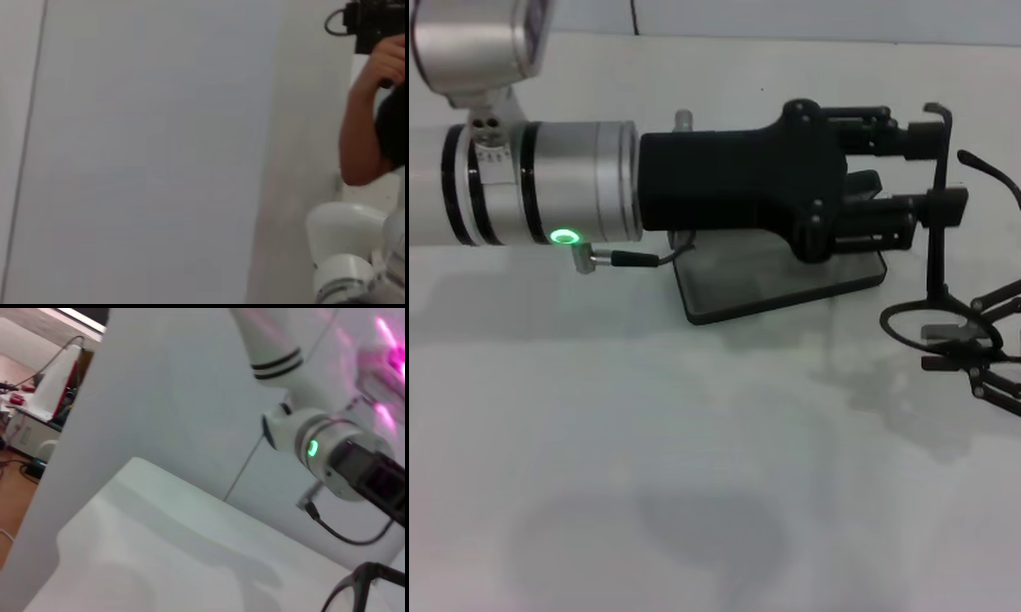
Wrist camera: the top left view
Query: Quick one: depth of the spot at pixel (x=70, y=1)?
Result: around 78.0 centimetres
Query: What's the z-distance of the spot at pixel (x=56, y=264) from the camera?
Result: around 76.0 centimetres
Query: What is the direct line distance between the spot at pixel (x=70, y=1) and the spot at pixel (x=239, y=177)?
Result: around 39.5 centimetres
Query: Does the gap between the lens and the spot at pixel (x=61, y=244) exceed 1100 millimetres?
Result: no
